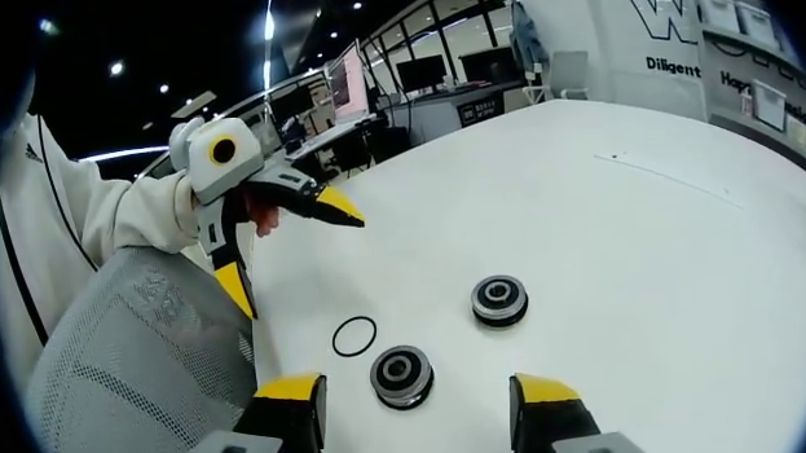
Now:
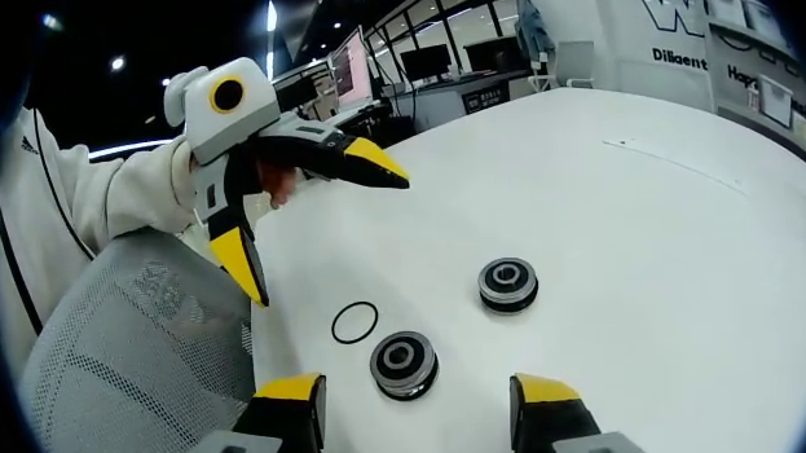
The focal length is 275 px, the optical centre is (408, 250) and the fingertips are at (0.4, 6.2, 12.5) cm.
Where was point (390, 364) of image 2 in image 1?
[389, 376]
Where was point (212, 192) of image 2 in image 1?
[213, 230]
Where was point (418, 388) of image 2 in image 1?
[415, 399]
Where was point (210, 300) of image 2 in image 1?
[208, 310]
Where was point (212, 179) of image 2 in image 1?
[212, 218]
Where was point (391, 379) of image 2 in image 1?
[390, 390]
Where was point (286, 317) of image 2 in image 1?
[287, 330]
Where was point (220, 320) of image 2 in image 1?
[219, 327]
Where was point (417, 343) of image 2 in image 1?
[414, 357]
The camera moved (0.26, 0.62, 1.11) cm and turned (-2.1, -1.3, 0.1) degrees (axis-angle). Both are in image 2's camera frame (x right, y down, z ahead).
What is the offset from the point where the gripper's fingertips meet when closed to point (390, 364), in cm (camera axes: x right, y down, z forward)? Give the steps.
Same point in image 1: (389, 376)
Lens distortion: small
Corrected for the turn = (389, 376) rotated by (2.1, 1.3, -0.1) degrees = (396, 364)
Shift in x = 396 − 390 = 6 px, too small to triangulate
Depth ≈ 15.3 cm
Right of the camera ≈ -1.1 cm
Down from the camera ≈ 6.8 cm
From the fingertips = (right, down, depth) − fingertips = (-1.1, 6.8, 15.3) − (0.4, 6.2, 12.5) = (-1.5, 0.6, 2.8) cm
Is that point where the fingertips would close? no
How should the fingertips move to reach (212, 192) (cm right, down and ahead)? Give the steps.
Same point in image 1: (213, 230)
Lens distortion: too large to triangulate
Depth ≈ 14.5 cm
Right of the camera ≈ -12.9 cm
Down from the camera ≈ -3.9 cm
From the fingertips = (right, down, depth) − fingertips = (-12.9, -3.9, 14.5) − (0.4, 6.2, 12.5) = (-13.3, -10.1, 2.0) cm
Is that point where the fingertips would close? no
